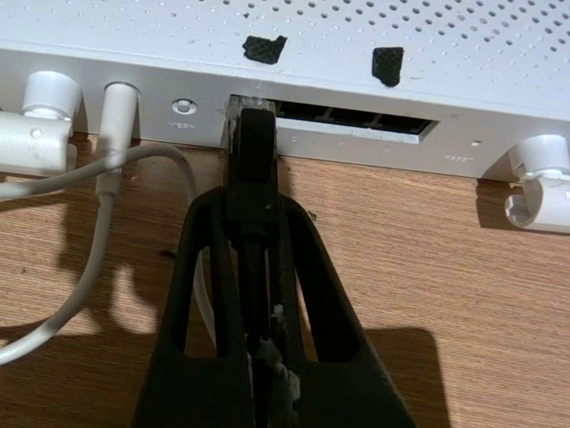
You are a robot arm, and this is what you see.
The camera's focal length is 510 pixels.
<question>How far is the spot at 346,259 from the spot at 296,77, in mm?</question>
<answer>Around 50mm</answer>
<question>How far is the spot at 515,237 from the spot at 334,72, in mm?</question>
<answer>Around 76mm</answer>
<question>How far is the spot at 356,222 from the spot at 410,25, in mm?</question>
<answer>Around 52mm</answer>
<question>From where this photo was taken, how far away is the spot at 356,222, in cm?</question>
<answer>Around 14.5cm</answer>
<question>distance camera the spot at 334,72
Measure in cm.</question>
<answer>Around 12.1cm</answer>
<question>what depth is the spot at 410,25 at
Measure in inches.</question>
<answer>Around 5.2in</answer>
